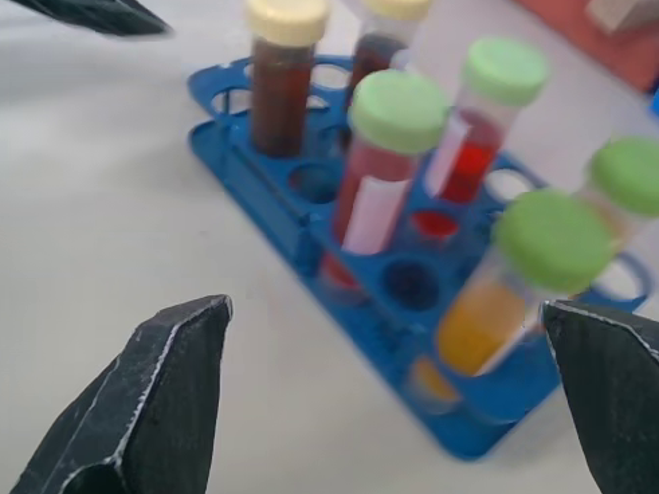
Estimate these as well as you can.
Determine the distance from the surface at column 619, row 466 to the surface at column 140, row 344. Answer in millimetres. Format: JSON Answer: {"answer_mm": 71}
What is the depth value of the surface at column 140, row 344, in millimetres? Format: JSON Answer: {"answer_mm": 74}
whats closer to the camera the surface at column 197, row 314 or the surface at column 379, row 22
Format: JSON Answer: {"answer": "surface at column 197, row 314"}
How much more depth does the surface at column 577, row 246 have than the surface at column 619, row 466, in millimetres? Format: JSON Answer: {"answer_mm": 89}
For the surface at column 62, row 432 and the surface at column 235, row 149, whose distance to the camera is larger? Format: JSON Answer: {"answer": "surface at column 235, row 149"}
distance from the surface at column 577, row 246 to the surface at column 235, row 149, in millimetres? Format: JSON Answer: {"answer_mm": 183}
